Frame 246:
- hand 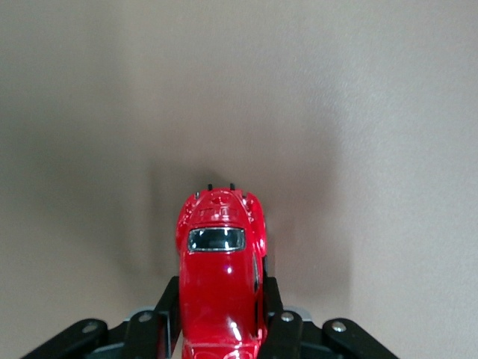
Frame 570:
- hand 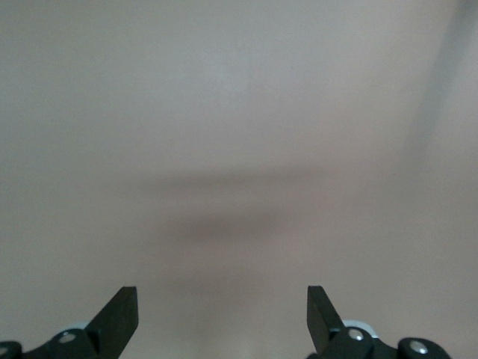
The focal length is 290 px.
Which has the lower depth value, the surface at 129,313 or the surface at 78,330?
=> surface at 78,330
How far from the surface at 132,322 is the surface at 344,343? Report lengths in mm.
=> 102
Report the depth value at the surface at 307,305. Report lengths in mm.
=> 153
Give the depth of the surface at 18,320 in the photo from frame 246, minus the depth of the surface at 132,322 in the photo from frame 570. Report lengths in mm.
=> 49
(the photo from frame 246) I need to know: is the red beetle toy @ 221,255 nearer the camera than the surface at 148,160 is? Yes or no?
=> yes
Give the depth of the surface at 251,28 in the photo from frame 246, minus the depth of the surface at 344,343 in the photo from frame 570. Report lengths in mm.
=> 45
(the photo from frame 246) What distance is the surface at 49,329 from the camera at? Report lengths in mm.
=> 191
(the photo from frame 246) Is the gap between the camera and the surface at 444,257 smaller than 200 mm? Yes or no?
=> yes
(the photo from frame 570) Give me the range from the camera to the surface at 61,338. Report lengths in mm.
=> 103
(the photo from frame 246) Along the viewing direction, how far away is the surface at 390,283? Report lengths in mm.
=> 151
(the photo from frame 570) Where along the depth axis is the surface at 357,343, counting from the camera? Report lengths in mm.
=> 99
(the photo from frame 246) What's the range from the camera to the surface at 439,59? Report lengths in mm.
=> 133
